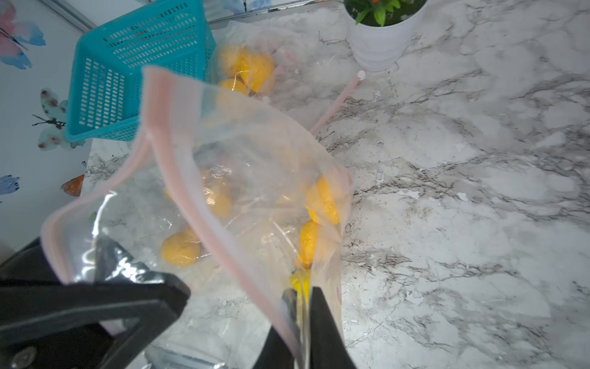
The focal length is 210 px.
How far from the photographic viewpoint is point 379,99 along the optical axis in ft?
1.299

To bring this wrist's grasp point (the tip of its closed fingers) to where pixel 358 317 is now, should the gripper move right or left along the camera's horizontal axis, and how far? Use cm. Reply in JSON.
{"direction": "right", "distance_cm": 10.2}

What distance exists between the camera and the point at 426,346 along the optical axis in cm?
31.3

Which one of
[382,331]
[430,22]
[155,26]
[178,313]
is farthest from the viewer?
[155,26]

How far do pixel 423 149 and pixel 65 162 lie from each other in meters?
0.883

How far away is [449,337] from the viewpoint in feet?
1.010

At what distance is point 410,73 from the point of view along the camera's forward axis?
0.389 meters

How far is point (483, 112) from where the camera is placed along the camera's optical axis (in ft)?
1.141

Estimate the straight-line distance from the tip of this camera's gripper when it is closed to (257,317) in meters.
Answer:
0.337

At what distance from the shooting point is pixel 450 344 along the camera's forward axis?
306mm

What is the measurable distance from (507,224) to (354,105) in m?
0.302

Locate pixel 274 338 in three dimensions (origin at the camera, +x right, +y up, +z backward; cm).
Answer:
(-0.7, -4.7, -6.7)

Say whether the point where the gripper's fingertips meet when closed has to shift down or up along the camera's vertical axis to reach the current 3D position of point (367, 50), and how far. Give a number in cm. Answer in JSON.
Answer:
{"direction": "up", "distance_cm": 25.9}

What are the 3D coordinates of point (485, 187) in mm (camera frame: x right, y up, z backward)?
(302, -6, -329)

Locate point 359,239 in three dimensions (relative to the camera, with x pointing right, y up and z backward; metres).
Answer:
(0.110, -0.091, -0.362)

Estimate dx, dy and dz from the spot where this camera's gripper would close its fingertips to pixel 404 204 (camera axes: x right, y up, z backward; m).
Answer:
(0.185, 0.017, -0.258)

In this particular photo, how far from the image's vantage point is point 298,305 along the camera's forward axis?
0.091 metres

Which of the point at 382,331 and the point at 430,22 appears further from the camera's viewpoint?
the point at 430,22

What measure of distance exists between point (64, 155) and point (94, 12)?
373 mm

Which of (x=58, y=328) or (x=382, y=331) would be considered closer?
(x=58, y=328)

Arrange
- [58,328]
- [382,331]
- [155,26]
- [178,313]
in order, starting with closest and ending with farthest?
[58,328], [178,313], [382,331], [155,26]

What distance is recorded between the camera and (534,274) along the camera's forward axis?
0.972ft

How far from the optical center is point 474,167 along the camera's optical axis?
0.338m

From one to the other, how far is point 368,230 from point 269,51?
427 mm

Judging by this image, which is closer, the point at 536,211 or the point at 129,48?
the point at 536,211

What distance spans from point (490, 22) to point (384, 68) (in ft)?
0.633

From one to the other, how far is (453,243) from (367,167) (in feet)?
0.569
